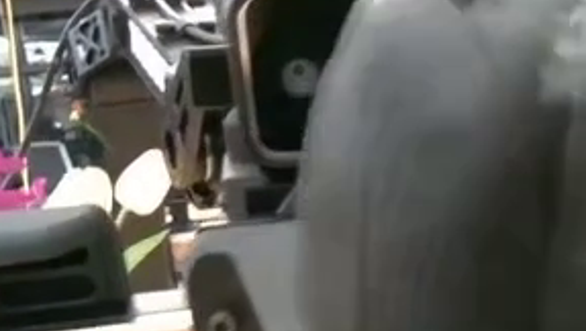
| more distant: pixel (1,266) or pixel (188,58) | Pixel (188,58). |
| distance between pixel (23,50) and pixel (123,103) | 4.35m. |
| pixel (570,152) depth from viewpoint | 0.06m. |
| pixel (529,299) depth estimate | 0.06m. |
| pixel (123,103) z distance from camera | 0.50m. |
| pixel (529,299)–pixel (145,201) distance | 0.50m. |
